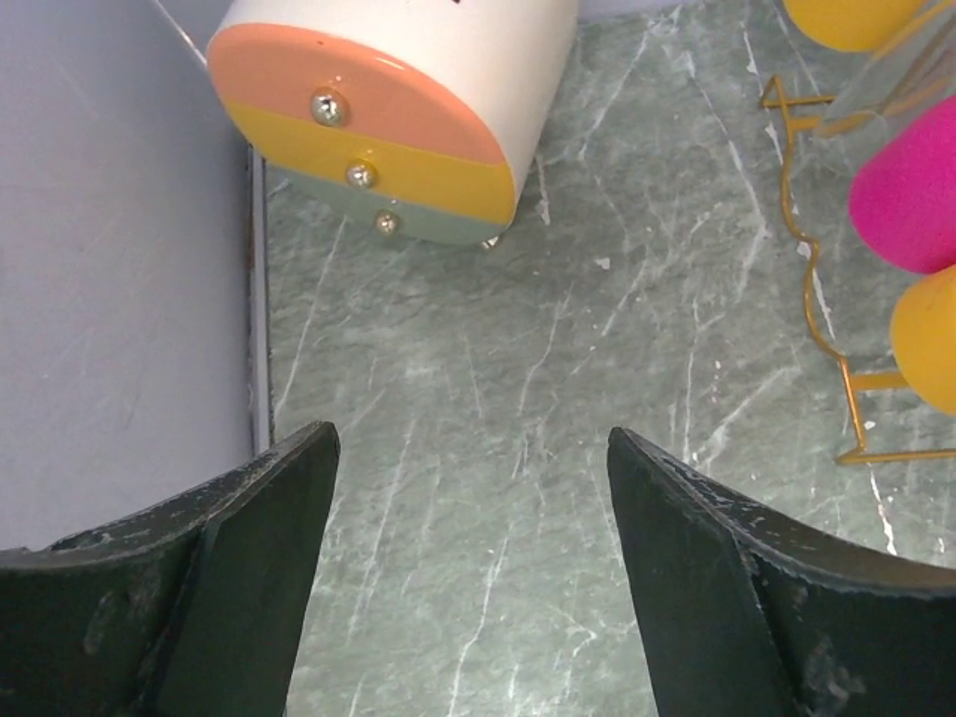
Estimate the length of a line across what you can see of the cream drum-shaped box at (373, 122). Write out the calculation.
Physical size ≈ 23.5 cm
Opposite edges: (235, 122), (544, 122)
Apparent size = 544 - 235 = 309 px
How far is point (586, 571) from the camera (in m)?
0.48
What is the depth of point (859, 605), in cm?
5.9
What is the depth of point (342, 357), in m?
0.55
